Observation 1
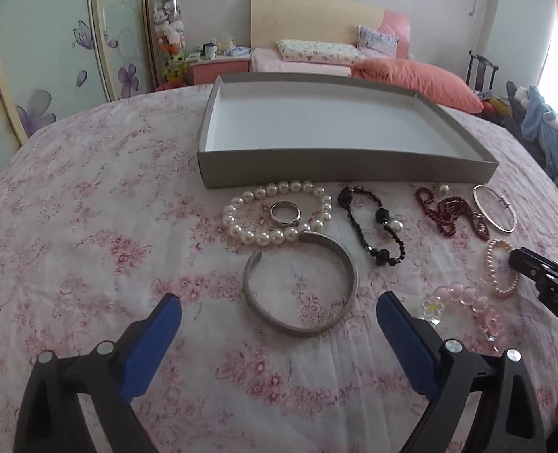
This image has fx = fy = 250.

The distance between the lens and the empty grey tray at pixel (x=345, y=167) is 18.7 cm.
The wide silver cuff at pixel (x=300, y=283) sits 14.2 cm from the camera.
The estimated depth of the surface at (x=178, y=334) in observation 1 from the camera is 11.8 cm.
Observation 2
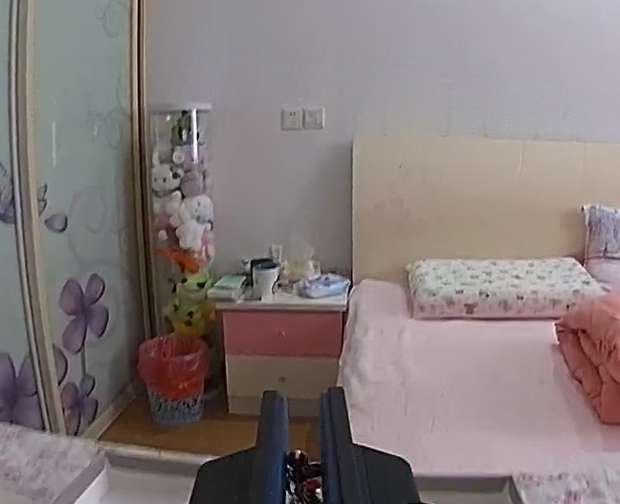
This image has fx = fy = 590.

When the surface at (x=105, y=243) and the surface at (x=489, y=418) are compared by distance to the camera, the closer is the surface at (x=489, y=418).
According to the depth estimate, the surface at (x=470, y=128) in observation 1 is 34.2 cm from the camera.
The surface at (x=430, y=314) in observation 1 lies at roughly 12.1 cm from the camera.
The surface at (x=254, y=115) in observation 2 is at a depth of 233.1 cm.
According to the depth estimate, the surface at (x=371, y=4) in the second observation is 219.9 cm from the camera.
